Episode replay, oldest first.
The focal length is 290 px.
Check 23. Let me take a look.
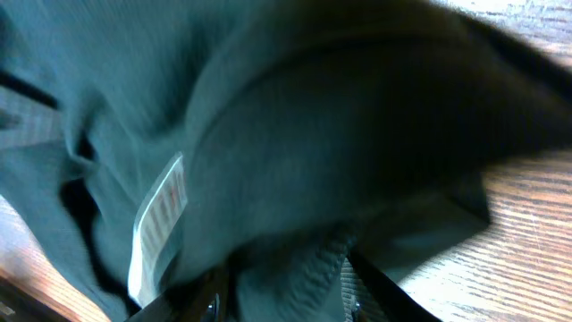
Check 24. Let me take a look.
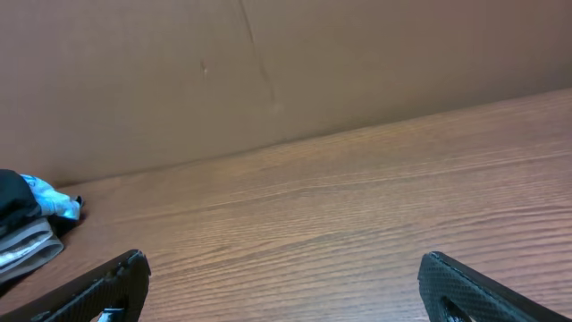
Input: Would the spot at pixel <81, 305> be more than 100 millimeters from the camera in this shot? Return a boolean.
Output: false
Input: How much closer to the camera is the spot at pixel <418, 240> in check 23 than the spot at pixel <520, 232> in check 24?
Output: 215 millimeters
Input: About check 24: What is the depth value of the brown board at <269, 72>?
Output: 524 millimeters
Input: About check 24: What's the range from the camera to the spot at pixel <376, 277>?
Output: 336 millimeters
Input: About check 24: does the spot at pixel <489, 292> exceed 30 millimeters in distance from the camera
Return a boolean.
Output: true
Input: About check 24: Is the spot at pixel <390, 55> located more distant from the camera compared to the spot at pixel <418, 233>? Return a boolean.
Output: true
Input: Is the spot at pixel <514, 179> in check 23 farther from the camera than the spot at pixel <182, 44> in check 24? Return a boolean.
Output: false
